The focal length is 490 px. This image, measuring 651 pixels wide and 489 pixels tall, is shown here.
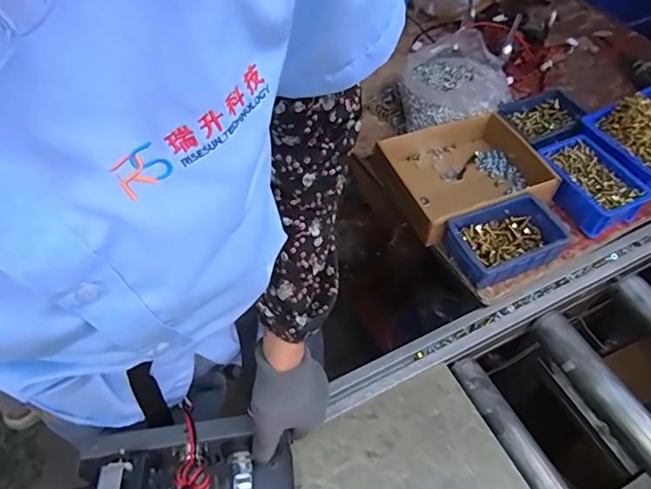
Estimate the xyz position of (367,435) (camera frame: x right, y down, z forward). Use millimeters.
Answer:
(48, 217, 554)

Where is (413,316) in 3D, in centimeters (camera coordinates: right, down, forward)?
(21.0, 17.2, 115.5)

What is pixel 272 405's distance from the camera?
1.493 ft

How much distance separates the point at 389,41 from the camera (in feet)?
1.045

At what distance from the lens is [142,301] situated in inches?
10.11

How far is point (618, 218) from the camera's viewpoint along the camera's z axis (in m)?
0.681

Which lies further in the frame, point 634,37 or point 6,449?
point 6,449

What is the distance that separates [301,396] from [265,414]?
0.037 m

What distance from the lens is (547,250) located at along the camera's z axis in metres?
0.632

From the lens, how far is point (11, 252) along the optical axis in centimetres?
19.7

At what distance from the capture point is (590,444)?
0.934 metres

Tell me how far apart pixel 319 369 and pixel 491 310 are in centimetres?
27.0

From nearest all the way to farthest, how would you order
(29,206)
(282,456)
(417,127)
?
(29,206), (282,456), (417,127)

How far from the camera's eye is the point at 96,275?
0.233 m

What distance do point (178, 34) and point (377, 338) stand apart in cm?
111.2

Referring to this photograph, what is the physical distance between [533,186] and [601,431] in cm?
45.1

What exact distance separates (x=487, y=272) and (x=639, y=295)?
0.268m

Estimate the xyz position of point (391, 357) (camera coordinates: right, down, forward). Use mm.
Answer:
(85, 144, 619)

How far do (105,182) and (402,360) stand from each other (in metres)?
0.483

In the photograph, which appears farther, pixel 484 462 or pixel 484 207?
pixel 484 207

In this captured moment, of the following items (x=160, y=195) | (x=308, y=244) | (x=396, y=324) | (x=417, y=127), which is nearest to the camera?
(x=160, y=195)

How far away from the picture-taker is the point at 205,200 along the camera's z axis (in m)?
0.234

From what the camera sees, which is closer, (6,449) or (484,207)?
(484,207)
